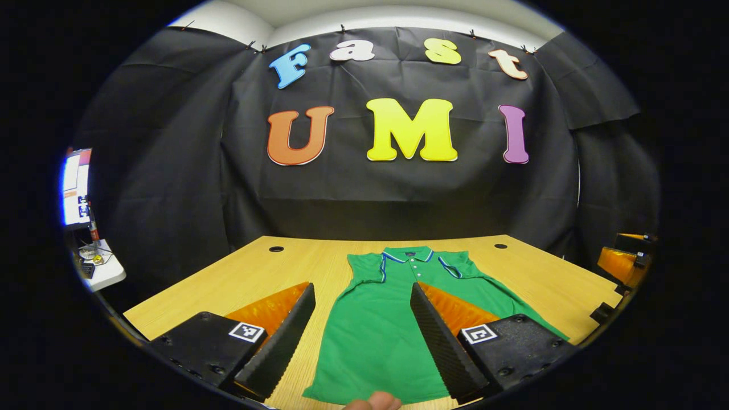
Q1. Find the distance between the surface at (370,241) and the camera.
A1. 68.1cm

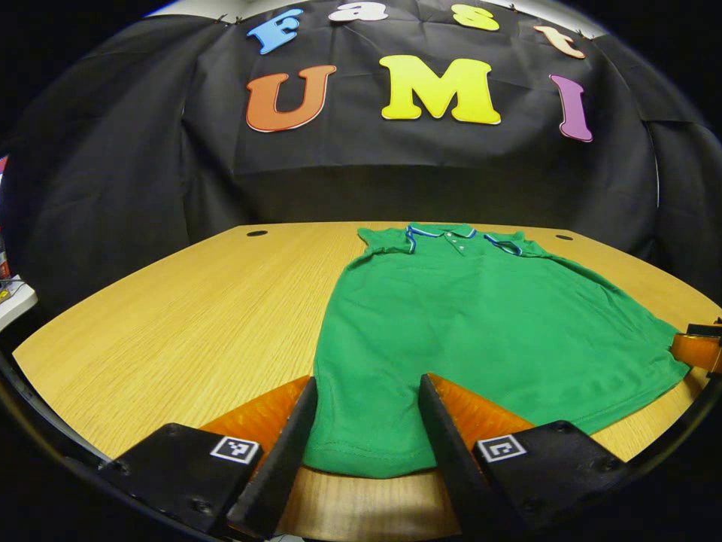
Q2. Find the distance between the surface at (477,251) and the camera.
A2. 37.8cm

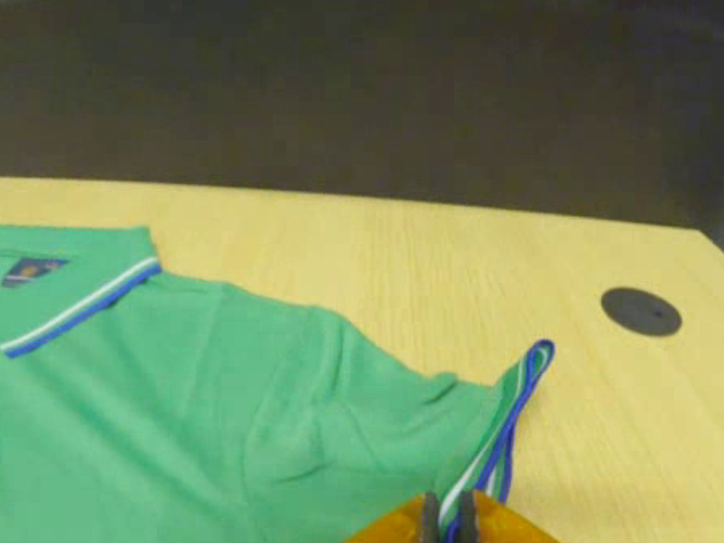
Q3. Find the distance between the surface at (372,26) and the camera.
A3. 30.5cm

